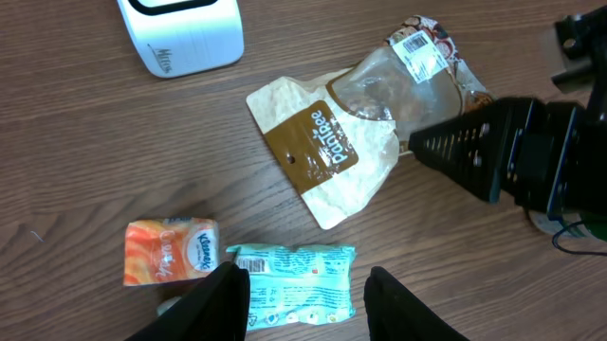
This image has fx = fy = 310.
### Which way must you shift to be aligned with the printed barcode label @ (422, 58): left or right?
Right

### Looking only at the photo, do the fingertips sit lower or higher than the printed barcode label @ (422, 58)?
Lower

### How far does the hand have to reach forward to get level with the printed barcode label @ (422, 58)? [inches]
10.0 in

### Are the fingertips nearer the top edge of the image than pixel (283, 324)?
Yes

